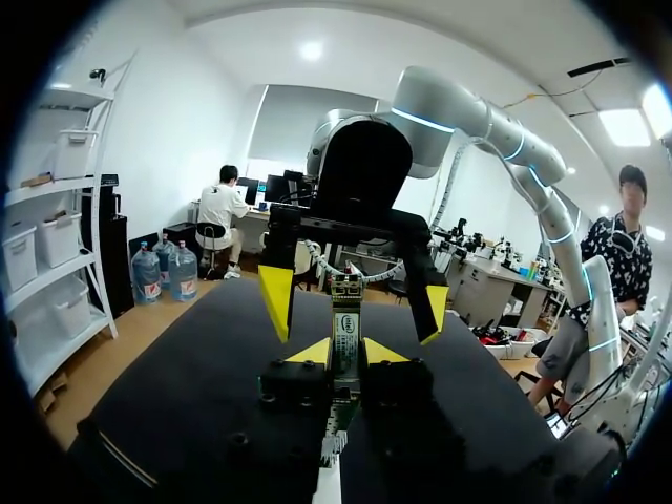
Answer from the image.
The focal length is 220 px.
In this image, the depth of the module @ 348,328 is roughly 4 in.
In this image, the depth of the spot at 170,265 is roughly 54 in.
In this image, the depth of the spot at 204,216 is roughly 72 in.
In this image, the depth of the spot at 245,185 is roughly 104 in.
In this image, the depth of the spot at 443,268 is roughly 94 in.
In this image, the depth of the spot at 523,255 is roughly 92 in.
